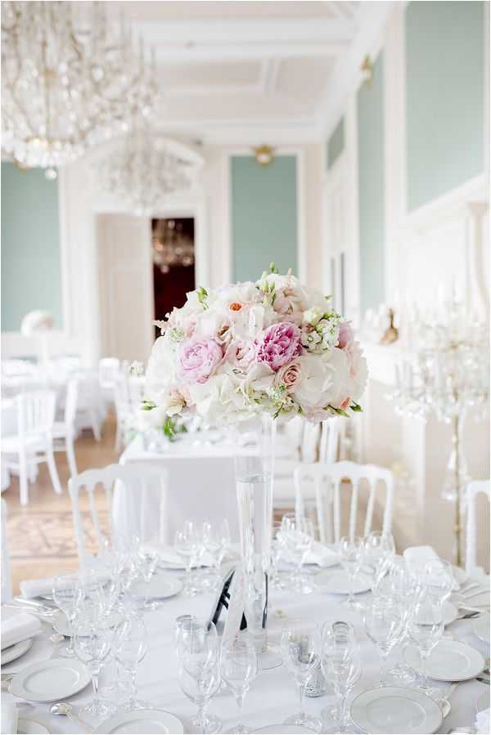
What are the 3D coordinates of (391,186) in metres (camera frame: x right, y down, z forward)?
(1.12, -1.38, 5.29)

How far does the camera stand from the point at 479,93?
133 inches

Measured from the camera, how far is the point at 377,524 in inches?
197

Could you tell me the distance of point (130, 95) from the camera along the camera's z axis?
5.39 m

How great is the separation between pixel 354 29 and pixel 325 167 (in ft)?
10.2

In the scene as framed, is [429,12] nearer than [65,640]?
No

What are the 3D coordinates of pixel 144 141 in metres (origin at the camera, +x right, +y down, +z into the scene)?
(-1.25, -2.81, 8.58)

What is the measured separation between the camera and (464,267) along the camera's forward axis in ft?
12.0

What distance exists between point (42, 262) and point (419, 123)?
6.34 metres

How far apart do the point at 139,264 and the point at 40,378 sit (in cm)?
407

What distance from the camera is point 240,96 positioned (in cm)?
883

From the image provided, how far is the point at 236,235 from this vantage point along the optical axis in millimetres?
9469

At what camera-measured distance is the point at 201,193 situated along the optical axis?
31.0 ft

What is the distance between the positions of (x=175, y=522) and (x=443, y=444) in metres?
1.55

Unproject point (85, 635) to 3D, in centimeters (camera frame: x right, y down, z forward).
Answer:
(-37, 62, 160)

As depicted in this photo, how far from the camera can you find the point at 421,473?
3.92 meters

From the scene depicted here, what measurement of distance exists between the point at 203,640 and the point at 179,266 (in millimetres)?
12966

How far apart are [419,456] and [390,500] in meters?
1.34

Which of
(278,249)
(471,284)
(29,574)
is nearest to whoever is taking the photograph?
(471,284)

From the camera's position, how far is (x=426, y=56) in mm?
4332

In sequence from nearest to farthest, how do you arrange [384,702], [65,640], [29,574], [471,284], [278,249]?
1. [384,702]
2. [65,640]
3. [471,284]
4. [29,574]
5. [278,249]

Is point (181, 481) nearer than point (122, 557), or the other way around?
point (122, 557)

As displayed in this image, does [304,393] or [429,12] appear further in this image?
[429,12]
